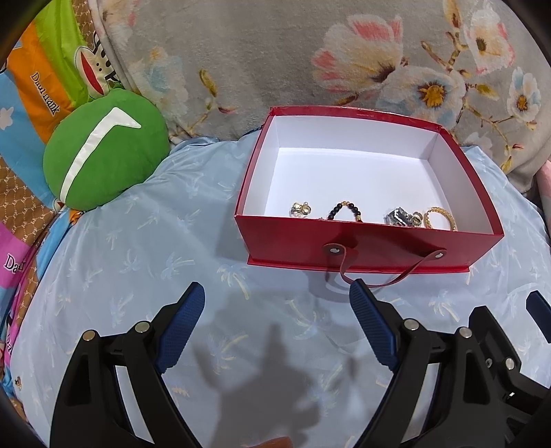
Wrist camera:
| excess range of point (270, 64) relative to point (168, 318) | 24.7 centimetres |
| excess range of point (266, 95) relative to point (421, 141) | 7.3 centimetres |
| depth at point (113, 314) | 20.6 centimetres |
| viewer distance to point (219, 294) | 23.0 centimetres |
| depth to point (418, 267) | 22.4 centimetres |
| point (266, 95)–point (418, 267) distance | 41.8 centimetres |
